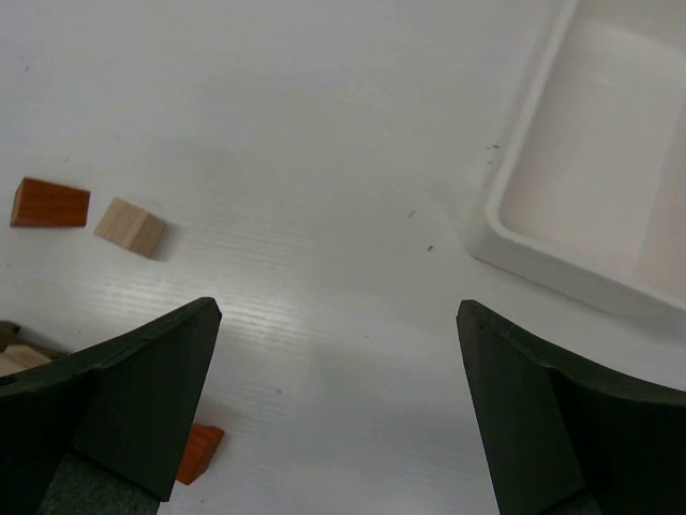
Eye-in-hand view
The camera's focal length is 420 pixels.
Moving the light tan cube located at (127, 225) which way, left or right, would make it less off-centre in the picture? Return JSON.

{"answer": "right"}

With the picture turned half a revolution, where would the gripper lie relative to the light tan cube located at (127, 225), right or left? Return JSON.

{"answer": "left"}

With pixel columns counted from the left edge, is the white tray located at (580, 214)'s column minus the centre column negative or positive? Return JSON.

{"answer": "positive"}

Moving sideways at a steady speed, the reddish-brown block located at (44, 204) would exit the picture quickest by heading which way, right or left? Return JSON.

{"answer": "left"}

